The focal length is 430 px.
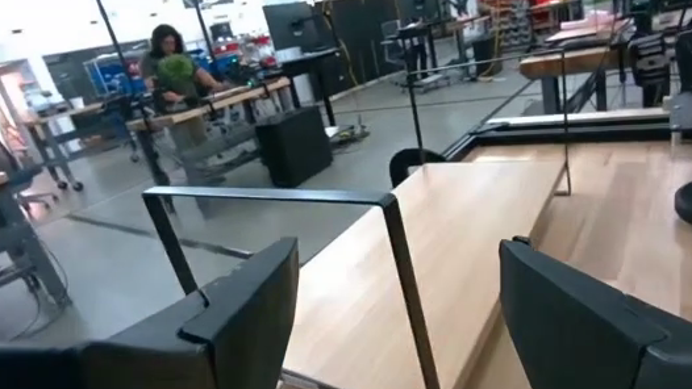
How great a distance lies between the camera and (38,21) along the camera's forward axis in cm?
374.0

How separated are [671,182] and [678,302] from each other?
0.241 metres

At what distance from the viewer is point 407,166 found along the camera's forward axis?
2.390 feet

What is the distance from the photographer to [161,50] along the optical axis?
3328 millimetres

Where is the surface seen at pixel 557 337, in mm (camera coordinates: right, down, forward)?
(39, 26, 76)

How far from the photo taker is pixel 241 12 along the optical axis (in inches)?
172.46

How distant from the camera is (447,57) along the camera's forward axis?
16.561 ft

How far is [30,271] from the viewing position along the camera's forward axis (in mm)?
2765

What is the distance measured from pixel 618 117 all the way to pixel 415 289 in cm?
68.6

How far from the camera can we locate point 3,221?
262.2 centimetres

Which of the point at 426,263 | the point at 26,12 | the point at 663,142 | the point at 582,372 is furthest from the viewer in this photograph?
the point at 26,12

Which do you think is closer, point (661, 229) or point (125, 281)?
point (661, 229)

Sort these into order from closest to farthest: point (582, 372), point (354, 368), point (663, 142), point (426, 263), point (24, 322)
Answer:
1. point (582, 372)
2. point (354, 368)
3. point (426, 263)
4. point (663, 142)
5. point (24, 322)

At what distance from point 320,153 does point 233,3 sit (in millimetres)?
1827

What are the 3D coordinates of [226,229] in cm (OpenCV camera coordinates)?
(-84.6, 24.8, 309.9)

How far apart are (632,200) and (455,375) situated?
0.358 metres

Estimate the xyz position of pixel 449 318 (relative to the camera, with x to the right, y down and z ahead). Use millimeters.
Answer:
(78, 93, 317)

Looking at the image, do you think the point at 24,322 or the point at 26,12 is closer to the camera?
the point at 24,322

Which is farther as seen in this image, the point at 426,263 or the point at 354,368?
the point at 426,263

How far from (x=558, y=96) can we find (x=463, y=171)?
1.397 meters

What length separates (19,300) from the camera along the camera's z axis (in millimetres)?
2690

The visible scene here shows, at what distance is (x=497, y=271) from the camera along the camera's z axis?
1.158 ft

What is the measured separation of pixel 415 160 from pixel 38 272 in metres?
2.958
